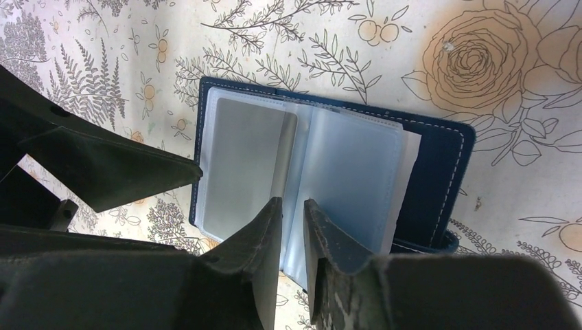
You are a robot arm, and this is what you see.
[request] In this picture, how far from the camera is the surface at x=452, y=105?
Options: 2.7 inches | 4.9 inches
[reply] 4.9 inches
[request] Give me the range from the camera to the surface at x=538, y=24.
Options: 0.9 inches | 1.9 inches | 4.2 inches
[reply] 4.2 inches
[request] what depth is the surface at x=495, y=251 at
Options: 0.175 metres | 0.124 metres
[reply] 0.124 metres
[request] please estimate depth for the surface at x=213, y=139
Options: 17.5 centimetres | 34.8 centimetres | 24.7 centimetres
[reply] 17.5 centimetres
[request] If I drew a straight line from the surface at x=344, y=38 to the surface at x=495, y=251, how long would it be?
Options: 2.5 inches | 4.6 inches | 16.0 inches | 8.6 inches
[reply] 4.6 inches
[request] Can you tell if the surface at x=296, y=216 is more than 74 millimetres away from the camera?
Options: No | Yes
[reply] Yes
